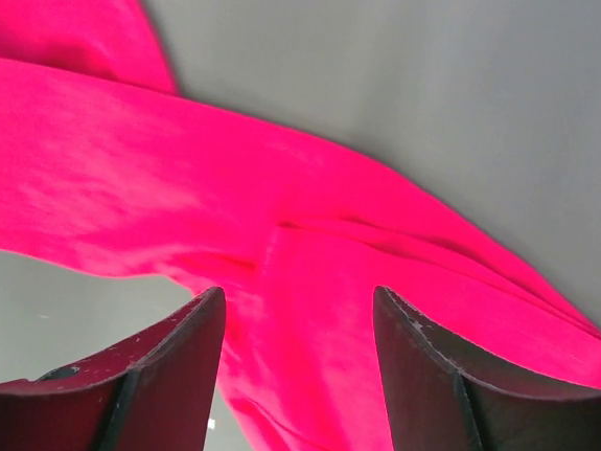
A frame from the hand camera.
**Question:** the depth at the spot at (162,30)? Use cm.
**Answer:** Close to 24 centimetres.

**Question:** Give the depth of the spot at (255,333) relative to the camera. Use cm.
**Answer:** 23 centimetres from the camera.

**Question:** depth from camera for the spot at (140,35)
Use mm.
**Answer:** It's about 237 millimetres away.

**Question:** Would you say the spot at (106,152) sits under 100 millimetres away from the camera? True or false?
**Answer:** False.

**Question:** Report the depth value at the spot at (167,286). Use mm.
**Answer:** Approximately 264 millimetres.

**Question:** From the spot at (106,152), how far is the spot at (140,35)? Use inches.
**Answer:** Looks like 3 inches.

